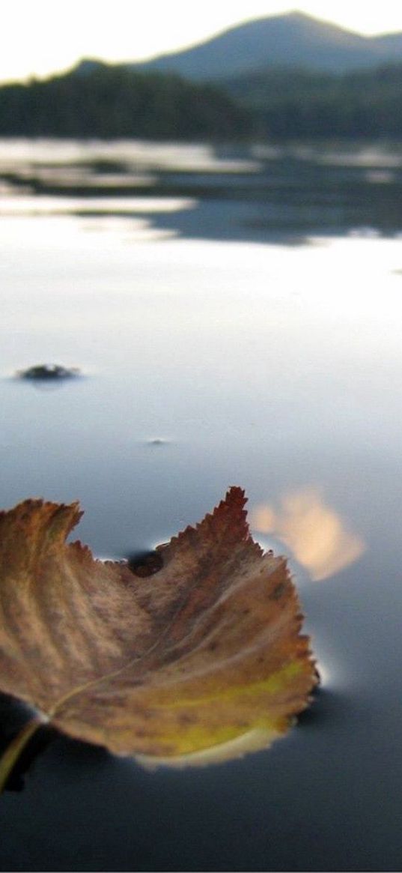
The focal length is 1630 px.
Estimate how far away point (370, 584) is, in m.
0.869
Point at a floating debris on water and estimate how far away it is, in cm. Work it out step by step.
Position in the image: (48, 372)
Edge pixels: (16, 374), (79, 371)
Size in the image = sqrt((79 - 16)^2 + (374 - 371)^2) = 63 px
Physical size ≈ 5.0 cm
Depth = focal length * physical size / size in the image = 1630 * 5.0 / 63 = 129.4 cm
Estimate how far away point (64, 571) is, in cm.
77.9
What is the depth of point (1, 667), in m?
0.725
